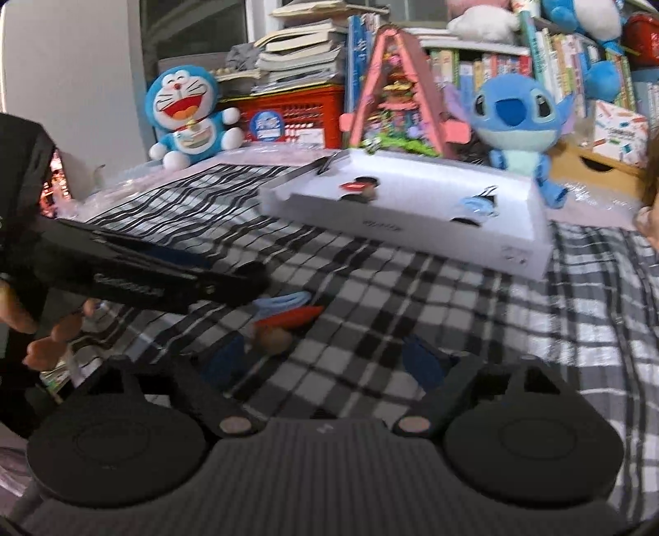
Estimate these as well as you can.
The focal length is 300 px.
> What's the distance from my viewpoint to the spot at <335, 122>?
56.1 centimetres.
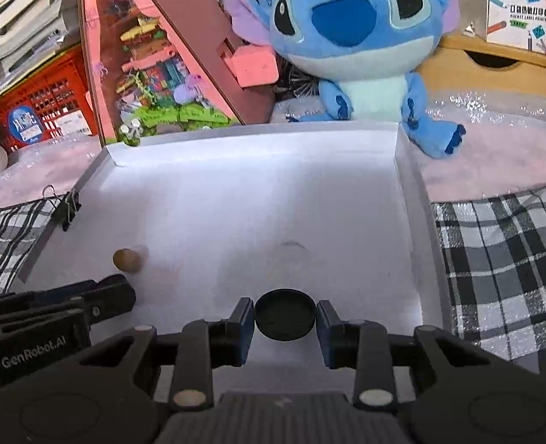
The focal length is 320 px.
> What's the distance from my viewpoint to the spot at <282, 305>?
15.0 centimetres.
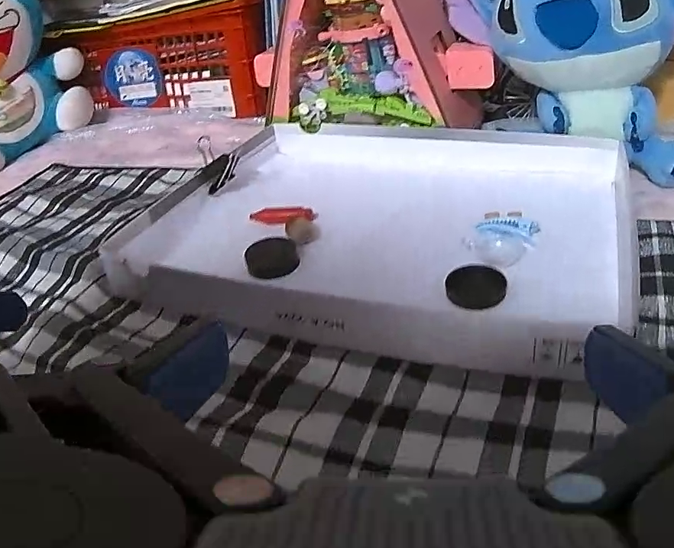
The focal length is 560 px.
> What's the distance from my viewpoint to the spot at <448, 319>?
24.4 centimetres.
